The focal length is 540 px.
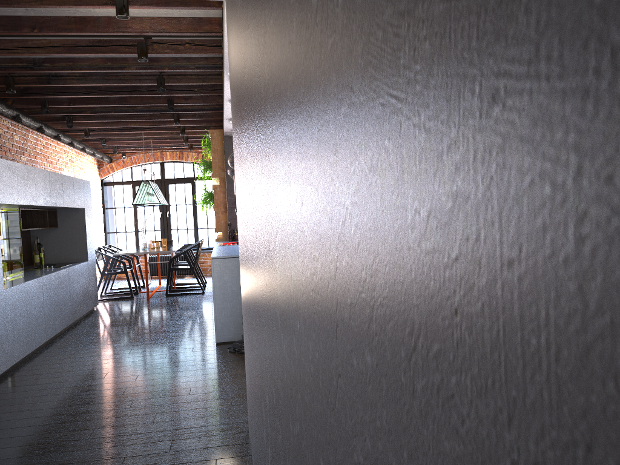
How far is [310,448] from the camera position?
1.79ft

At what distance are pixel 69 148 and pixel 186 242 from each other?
39.0 m

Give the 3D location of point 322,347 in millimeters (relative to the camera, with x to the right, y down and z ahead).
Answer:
(10, 92, 442)

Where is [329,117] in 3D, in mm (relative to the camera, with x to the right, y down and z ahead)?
(13, -80, 365)

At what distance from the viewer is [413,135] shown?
209 millimetres

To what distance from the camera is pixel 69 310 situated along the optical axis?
6.29 m

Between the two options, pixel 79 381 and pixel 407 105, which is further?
pixel 79 381

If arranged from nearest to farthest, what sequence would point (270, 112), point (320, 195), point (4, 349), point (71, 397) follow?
point (320, 195), point (270, 112), point (71, 397), point (4, 349)

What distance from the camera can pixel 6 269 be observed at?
537 cm

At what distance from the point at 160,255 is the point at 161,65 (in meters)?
6.67

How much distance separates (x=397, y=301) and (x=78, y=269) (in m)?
7.16

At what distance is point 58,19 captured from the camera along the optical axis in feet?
12.7

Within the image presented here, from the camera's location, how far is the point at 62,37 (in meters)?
4.29

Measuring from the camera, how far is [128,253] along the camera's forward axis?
26.4 feet

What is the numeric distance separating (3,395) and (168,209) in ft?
25.2

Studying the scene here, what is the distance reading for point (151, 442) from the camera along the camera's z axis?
296 cm

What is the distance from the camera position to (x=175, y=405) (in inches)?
138

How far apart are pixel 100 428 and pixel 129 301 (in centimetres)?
518

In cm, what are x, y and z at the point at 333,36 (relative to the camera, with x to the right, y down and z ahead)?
(1, -13, 34)

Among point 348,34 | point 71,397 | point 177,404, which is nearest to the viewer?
point 348,34

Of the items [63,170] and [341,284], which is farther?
[63,170]

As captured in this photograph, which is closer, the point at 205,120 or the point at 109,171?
the point at 205,120

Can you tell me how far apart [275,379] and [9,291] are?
442 centimetres
